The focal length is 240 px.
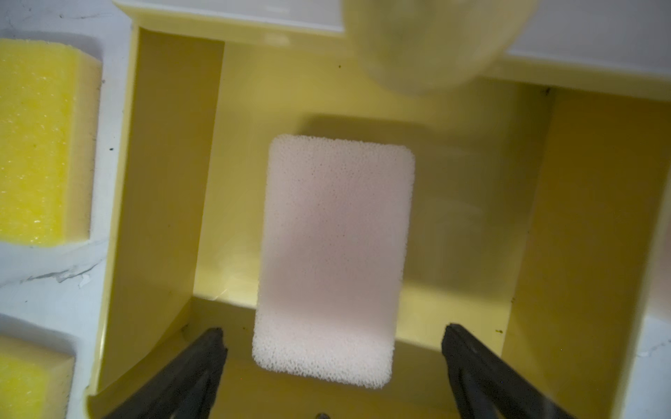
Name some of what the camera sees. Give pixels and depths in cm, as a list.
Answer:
- pale pink sponge (334, 254): 11.5 cm
- open yellow drawer (163, 181): 11.1 cm

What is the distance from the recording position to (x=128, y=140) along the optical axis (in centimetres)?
9.1

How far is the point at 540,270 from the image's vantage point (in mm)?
119

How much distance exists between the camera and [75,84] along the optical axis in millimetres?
143

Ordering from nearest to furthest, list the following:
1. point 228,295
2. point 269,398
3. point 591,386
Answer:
point 591,386
point 269,398
point 228,295

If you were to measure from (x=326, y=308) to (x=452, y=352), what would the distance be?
0.182ft

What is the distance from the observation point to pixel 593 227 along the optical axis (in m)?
0.10

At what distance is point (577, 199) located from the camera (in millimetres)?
105

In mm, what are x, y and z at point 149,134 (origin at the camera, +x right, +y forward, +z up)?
(-77, 99, 27)

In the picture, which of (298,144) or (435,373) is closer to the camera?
(298,144)

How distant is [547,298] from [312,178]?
125 millimetres

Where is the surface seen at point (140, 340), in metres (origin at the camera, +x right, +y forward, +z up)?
(-0.093, 0.114, -0.062)

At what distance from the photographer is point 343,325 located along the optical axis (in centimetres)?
11.5

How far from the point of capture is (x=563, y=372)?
0.327 feet

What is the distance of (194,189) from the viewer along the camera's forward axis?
0.13m

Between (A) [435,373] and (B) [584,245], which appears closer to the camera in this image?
(B) [584,245]

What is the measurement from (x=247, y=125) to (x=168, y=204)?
5.9cm

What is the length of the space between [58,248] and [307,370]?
7.43 inches
